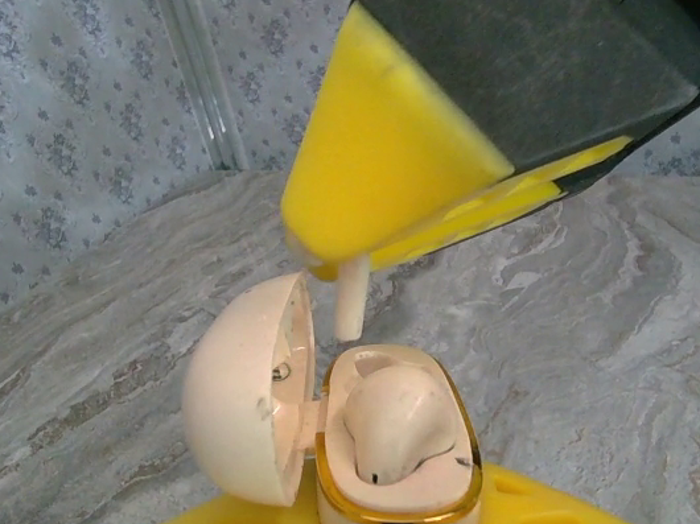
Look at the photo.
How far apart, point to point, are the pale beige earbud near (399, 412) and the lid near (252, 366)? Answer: 1.9cm
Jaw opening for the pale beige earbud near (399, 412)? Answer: 1.4cm
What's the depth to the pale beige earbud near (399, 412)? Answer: 6.5cm
